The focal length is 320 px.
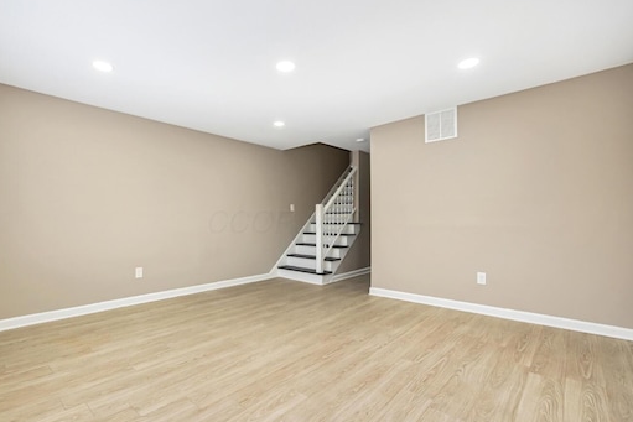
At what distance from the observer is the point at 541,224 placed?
333 cm

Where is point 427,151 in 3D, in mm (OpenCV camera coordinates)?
(1305, -705, 4049)

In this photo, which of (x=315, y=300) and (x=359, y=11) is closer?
(x=359, y=11)

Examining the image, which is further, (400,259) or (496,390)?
(400,259)

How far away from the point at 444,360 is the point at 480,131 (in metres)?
2.45

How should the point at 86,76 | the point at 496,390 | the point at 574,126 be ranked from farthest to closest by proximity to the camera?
the point at 574,126 > the point at 86,76 > the point at 496,390

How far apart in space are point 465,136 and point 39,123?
4.46 meters

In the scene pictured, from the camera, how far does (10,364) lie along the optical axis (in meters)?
2.08

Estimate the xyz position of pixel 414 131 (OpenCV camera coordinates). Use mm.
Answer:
(1178, -973, 4167)

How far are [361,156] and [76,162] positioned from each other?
4.60m

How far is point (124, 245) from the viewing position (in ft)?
11.9

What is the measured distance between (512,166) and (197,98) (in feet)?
10.8

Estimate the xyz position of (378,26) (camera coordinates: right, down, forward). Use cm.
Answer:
(39, -121, 222)

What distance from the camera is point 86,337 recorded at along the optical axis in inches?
104

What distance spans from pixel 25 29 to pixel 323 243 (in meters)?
4.45

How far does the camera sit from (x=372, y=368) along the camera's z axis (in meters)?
2.26

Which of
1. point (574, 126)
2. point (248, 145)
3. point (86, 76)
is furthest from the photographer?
point (248, 145)

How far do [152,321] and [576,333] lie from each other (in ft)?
13.0

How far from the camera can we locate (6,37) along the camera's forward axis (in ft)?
6.86

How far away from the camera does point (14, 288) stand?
2790mm

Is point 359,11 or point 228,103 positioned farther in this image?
point 228,103

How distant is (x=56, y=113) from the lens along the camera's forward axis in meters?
3.12

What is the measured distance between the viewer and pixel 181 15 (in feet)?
6.48
